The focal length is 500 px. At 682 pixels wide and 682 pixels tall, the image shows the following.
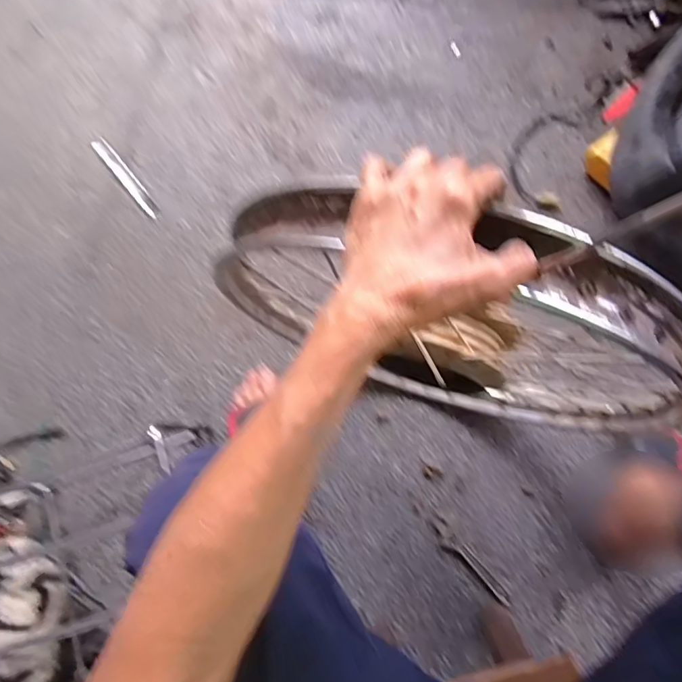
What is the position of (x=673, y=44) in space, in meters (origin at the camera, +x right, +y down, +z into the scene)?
(0.504, -0.448, 0.748)

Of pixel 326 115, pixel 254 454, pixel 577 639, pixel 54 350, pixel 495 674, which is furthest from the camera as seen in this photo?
pixel 326 115

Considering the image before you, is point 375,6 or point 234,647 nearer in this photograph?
point 234,647

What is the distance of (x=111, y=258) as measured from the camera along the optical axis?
0.824 metres

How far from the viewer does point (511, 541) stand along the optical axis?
2.279ft

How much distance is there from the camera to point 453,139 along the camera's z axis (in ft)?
2.785

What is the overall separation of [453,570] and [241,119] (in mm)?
804

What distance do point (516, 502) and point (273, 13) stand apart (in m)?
0.937

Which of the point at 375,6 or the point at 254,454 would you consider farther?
the point at 375,6

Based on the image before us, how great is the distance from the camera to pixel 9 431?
772 millimetres

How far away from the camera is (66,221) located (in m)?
0.853

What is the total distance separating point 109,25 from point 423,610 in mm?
1136

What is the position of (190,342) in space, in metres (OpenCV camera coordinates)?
(-0.235, 0.004, 0.789)

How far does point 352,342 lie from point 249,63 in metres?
0.844

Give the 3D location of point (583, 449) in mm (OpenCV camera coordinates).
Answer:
(357, 160, 713)

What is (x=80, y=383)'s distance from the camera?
30.77 inches

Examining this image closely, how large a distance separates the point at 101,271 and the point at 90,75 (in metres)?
0.381

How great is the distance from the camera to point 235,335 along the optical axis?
2.587 feet

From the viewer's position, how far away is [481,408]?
0.707 meters

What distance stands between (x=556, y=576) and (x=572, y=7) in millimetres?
957

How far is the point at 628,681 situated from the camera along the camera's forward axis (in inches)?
15.39

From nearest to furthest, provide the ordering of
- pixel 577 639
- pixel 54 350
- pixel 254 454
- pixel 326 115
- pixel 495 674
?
pixel 254 454, pixel 495 674, pixel 577 639, pixel 54 350, pixel 326 115

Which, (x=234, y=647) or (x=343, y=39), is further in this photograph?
(x=343, y=39)
